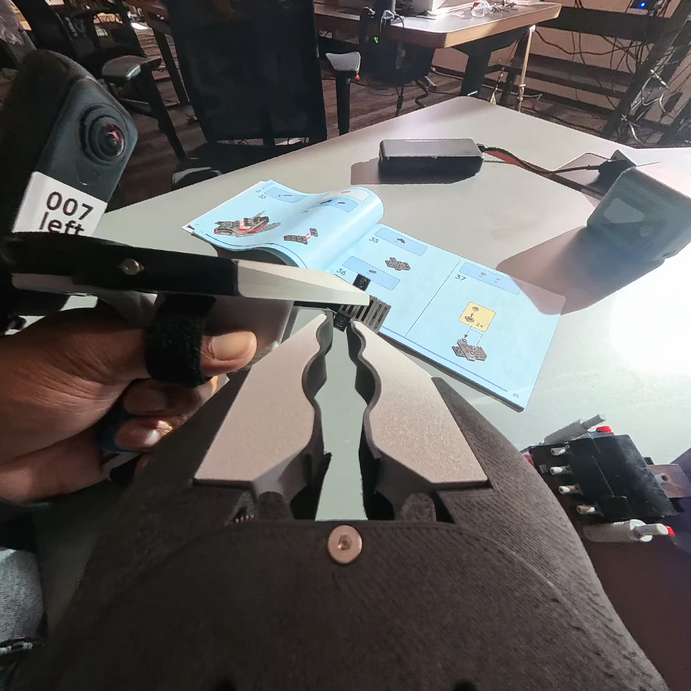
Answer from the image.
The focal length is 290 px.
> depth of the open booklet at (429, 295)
About 0.258 metres
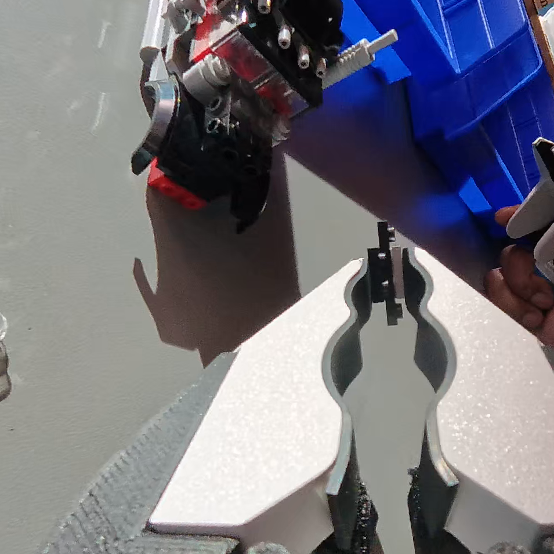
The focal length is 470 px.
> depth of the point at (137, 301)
About 0.133 metres
